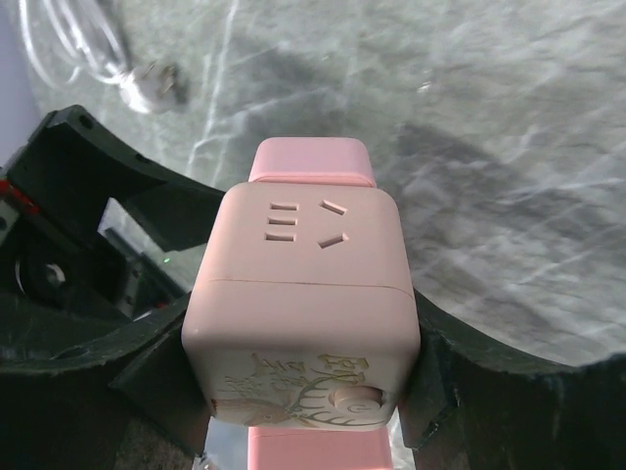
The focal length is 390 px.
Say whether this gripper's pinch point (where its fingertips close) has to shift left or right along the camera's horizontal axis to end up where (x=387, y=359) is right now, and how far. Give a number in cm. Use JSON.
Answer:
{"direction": "right", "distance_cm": 2.1}

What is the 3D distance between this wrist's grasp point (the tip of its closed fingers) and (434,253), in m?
0.090

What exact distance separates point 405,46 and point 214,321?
0.146 metres

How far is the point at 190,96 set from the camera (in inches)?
11.24

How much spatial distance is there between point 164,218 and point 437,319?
18.4 centimetres

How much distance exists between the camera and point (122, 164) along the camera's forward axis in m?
0.202

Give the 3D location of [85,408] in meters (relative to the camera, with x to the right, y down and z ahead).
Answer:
(-0.037, 0.028, 0.061)

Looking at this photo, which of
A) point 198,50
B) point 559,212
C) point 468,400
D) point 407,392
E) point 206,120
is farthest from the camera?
point 206,120

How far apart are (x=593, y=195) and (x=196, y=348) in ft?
0.504

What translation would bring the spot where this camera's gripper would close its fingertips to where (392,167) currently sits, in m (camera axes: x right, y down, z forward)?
(0.043, -0.053, 0.052)

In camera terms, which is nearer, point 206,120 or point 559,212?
point 559,212

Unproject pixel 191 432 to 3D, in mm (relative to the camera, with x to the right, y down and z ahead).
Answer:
(-36, 55, 105)

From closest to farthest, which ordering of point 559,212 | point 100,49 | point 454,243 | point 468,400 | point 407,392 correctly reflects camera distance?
point 468,400, point 407,392, point 559,212, point 454,243, point 100,49

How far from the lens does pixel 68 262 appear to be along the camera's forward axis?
0.192 m

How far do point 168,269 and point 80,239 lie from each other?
29.5 centimetres

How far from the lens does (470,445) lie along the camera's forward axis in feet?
0.215

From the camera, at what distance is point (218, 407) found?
0.354 feet

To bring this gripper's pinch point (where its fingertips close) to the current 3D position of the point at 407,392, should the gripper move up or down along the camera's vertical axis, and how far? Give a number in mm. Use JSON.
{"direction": "down", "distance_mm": 26}

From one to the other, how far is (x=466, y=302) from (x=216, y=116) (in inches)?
8.16

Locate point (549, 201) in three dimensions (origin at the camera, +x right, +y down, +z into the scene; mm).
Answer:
(96, -13, 160)

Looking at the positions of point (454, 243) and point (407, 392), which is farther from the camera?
point (454, 243)

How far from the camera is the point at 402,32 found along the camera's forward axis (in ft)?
0.548

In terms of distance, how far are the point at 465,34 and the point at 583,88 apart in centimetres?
4.8

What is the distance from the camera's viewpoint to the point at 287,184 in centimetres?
11.9

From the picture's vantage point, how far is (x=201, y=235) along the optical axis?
9.53 inches

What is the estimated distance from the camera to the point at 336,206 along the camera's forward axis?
0.114 metres

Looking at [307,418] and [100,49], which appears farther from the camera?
[100,49]
